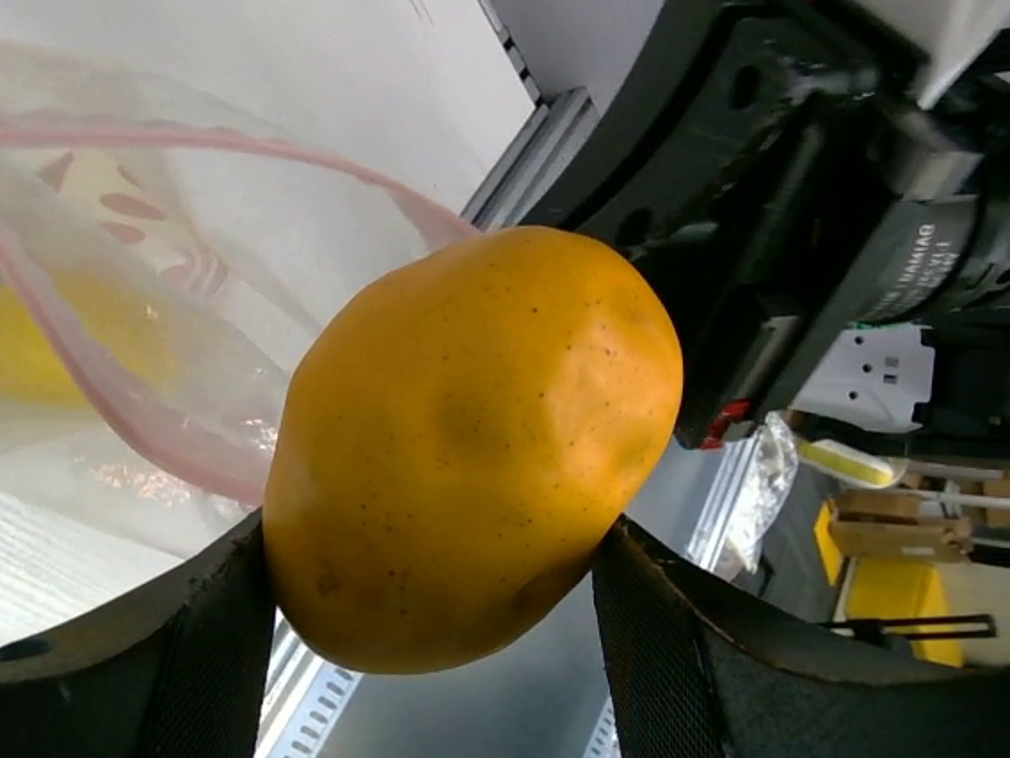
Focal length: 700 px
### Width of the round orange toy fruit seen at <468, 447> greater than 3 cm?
Yes.

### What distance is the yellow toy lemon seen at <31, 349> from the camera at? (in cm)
34.3

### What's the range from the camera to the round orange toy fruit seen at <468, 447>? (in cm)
10.6

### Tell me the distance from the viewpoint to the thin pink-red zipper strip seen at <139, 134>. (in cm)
37.8

